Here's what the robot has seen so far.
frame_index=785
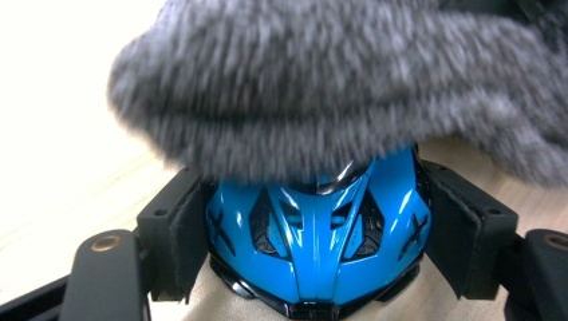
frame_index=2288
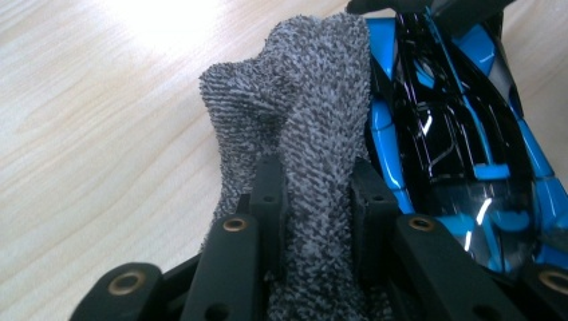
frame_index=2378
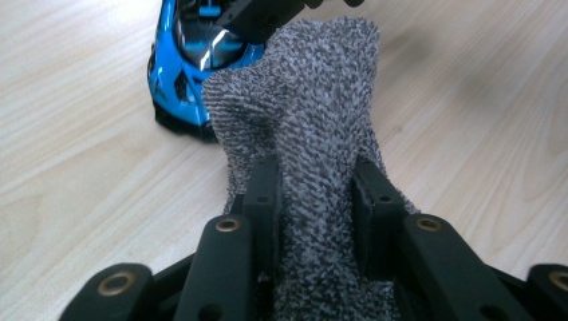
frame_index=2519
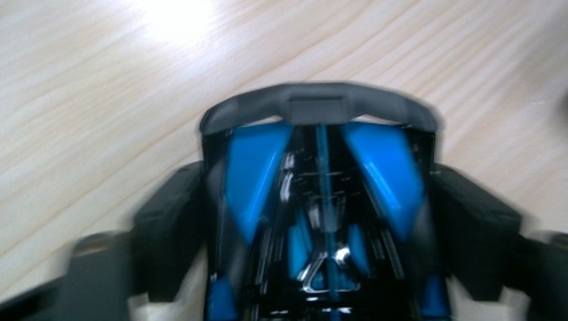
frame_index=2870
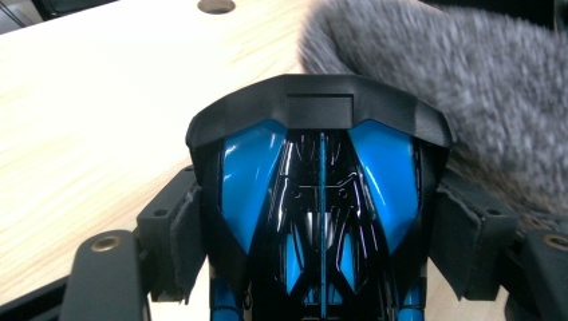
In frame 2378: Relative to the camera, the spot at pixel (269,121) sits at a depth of 84 mm.
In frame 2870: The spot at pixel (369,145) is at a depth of 75 mm.
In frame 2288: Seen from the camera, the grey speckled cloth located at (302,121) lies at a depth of 78 mm.
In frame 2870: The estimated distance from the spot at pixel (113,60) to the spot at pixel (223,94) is 125 mm.
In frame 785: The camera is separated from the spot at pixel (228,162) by 66 mm.
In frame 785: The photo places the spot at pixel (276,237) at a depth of 75 mm.
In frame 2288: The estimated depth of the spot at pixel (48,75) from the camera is 151 mm.
